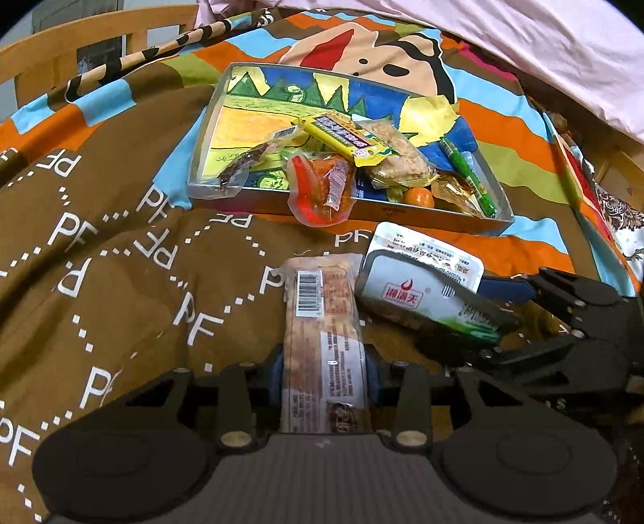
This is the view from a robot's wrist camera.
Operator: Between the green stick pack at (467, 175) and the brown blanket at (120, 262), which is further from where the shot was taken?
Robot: I'd go with the green stick pack.
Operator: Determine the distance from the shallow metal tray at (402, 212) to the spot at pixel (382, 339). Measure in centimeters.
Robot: My estimate is 13.3 centimetres.
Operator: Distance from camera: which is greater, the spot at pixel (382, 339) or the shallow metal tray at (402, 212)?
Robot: That would be the shallow metal tray at (402, 212).
